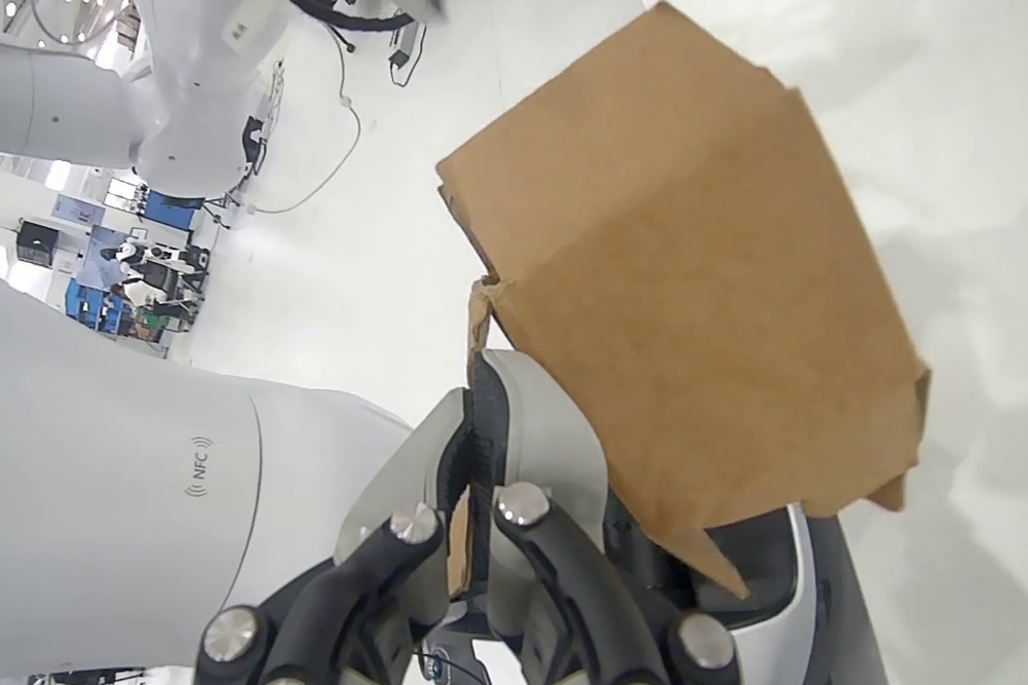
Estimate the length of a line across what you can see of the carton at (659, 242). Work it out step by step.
True size ≈ 14.8 cm
Opposite edges: (544, 85), (850, 503)
Apparent size = √((850 − 544)² + (503 − 85)²) = 518 px
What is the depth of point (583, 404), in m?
0.12
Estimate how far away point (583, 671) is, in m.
0.06
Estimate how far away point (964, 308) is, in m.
0.22
